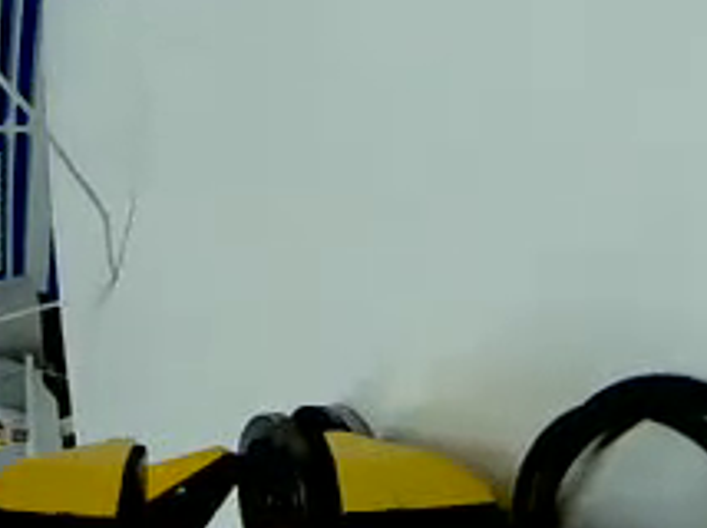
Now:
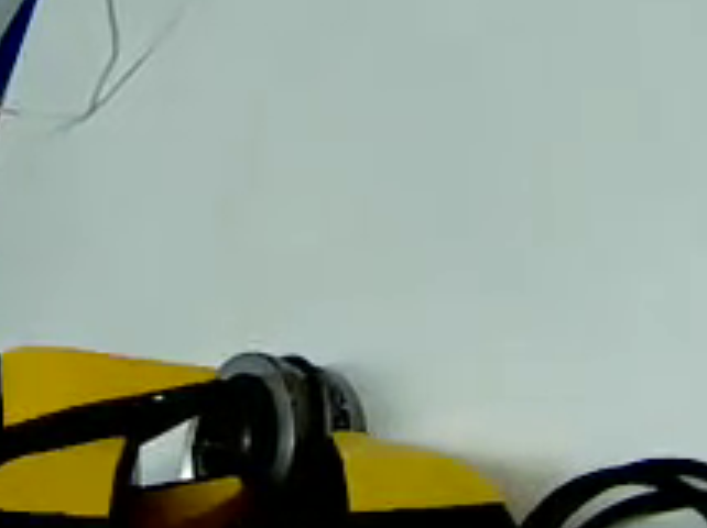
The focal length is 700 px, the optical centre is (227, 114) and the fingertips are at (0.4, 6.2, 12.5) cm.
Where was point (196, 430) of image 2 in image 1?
[238, 503]
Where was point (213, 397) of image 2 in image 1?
[237, 470]
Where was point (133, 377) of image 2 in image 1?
[173, 473]
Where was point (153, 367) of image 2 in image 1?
[190, 460]
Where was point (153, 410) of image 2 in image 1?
[196, 496]
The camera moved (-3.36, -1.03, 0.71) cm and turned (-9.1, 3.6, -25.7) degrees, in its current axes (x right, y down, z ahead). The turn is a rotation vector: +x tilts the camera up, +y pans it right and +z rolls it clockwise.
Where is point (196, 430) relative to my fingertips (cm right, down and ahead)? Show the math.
Same point in image 1: (238, 503)
Lens distortion: too large to triangulate
Depth by eye ≈ 14.0 cm
Right of the camera ≈ -0.7 cm
Down from the camera ≈ 6.8 cm
From the fingertips = (right, down, depth) - fingertips = (-0.7, 6.8, 14.0) - (0.4, 6.2, 12.5) = (-1.1, 0.6, 1.5) cm
If I closed now, would that point be between the fingertips? maybe
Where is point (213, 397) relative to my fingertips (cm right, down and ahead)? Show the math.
Same point in image 1: (237, 470)
Lens distortion: too large to triangulate
Depth by eye ≈ 13.8 cm
Right of the camera ≈ -0.3 cm
Down from the camera ≈ 5.9 cm
From the fingertips = (right, down, depth) - fingertips = (-0.3, 5.9, 13.8) - (0.4, 6.2, 12.5) = (-0.7, -0.3, 1.3) cm
If I closed now, would that point be between the fingertips? maybe
